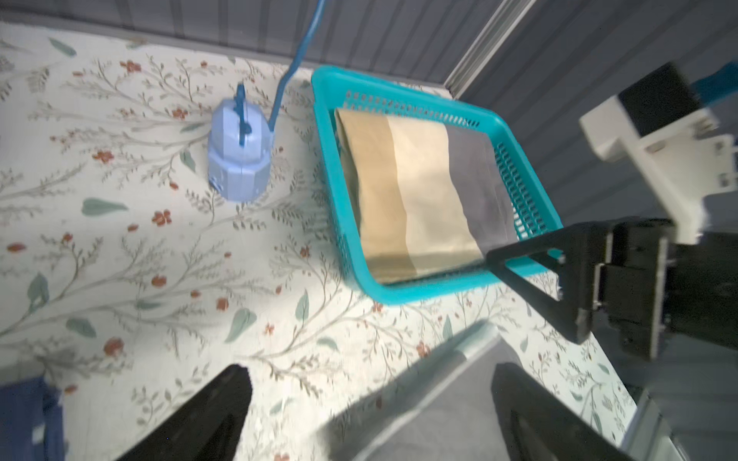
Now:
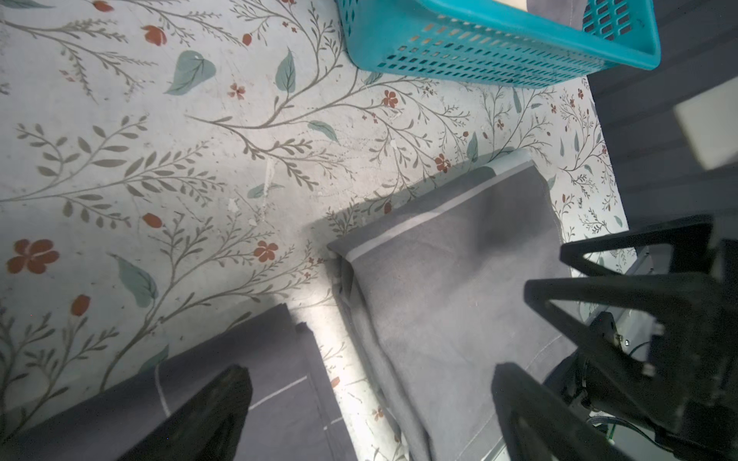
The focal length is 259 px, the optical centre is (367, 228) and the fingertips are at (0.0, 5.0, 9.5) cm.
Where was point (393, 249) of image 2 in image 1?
[380, 457]
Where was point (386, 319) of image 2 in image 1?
out of view
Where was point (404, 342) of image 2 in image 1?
out of view
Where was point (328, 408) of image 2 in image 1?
out of view
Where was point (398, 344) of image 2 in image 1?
out of view
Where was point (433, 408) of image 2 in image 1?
out of view
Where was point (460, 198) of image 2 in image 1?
[437, 389]
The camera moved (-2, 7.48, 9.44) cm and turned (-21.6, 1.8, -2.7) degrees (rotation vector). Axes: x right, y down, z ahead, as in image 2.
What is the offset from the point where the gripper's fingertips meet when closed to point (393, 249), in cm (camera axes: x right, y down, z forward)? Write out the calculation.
Same point in image 1: (380, 457)
Lens distortion: small, but non-square pixels can throw off triangulation
Depth by eye ≈ 17.2 cm
Right of the camera = (x − centre x) × depth / focal length = (393 − 367) × 17.2 / 259 = 1.7 cm
Down from the camera = (y − centre y) × depth / focal length = (249 − 228) × 17.2 / 259 = 1.4 cm
Offset = (right, down, depth) − fingertips = (1.7, 1.4, 17.2) − (0.0, 5.0, 9.5) = (1.7, -3.6, 7.7) cm
Between the fingers? no
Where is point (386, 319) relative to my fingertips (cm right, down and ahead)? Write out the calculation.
Same point in image 1: out of view, so can't triangulate
Depth by eye ≈ 16.4 cm
Right of the camera ≈ 1.2 cm
Down from the camera ≈ 5.4 cm
Offset = (right, down, depth) − fingertips = (1.2, 5.4, 16.4) − (0.0, 5.0, 9.5) = (1.2, 0.4, 6.9) cm
Between the fingers? no
